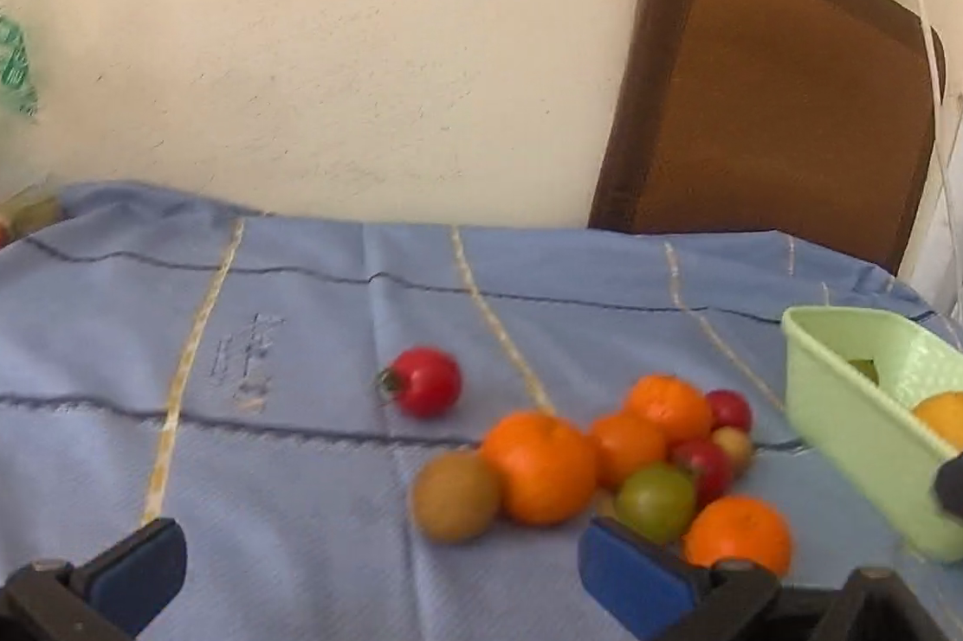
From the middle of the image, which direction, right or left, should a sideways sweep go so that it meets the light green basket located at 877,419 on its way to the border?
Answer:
right
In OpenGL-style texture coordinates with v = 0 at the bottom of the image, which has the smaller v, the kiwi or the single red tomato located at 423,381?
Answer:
the kiwi
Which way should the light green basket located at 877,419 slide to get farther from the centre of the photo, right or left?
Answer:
right
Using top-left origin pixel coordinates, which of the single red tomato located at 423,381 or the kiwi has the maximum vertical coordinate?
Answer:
the kiwi
